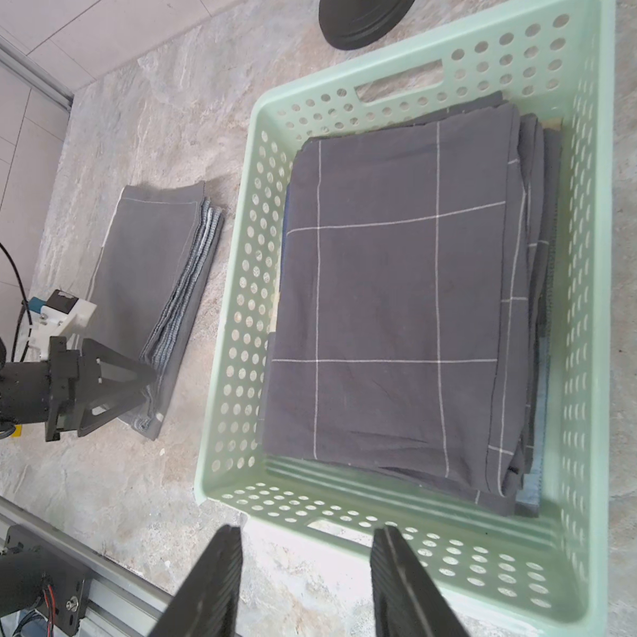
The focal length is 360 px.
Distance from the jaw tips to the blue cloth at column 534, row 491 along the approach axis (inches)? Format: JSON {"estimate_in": 4.3}
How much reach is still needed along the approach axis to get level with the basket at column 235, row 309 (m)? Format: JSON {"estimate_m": 0.212}
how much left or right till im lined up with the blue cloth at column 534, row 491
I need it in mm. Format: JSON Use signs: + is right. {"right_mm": 150}
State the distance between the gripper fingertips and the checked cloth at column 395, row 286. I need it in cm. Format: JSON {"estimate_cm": 19.8}
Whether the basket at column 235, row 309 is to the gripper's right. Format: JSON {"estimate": false}
